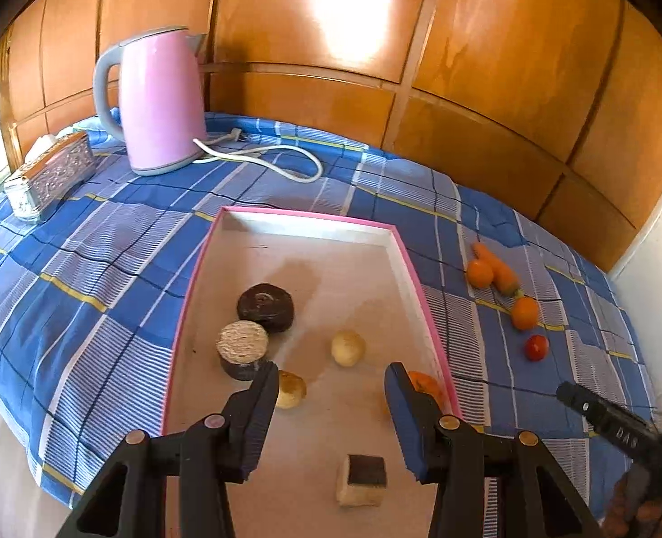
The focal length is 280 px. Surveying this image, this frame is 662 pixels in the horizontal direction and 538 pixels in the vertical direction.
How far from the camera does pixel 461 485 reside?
1.78 inches

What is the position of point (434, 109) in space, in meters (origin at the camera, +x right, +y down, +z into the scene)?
(0.187, -0.297, 0.424)

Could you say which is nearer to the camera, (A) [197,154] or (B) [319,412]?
(B) [319,412]

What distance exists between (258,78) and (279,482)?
1.933 ft

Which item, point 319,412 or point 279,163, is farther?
point 279,163

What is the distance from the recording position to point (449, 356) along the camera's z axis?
224 mm

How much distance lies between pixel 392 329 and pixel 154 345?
0.655 feet

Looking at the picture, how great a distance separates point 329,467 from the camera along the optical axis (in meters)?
0.142

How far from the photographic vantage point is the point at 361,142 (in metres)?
0.497

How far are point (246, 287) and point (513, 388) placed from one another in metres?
0.271

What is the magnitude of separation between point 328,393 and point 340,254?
147 millimetres

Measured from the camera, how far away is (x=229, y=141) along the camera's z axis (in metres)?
0.470

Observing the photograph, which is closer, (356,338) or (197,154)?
(356,338)

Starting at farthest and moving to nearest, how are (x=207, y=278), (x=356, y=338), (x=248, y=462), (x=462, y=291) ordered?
1. (x=462, y=291)
2. (x=207, y=278)
3. (x=356, y=338)
4. (x=248, y=462)

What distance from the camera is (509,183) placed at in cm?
47.4

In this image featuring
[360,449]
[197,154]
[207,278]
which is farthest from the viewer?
[197,154]

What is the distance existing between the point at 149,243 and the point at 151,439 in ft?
0.820

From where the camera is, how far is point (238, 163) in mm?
401

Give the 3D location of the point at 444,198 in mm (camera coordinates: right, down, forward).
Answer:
(183, -117, 415)

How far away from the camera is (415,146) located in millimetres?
482

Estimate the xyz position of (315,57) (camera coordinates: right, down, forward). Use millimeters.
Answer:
(-26, -383, 391)

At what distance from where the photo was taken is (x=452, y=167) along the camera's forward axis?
1.604 feet

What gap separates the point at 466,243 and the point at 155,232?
15.91 inches
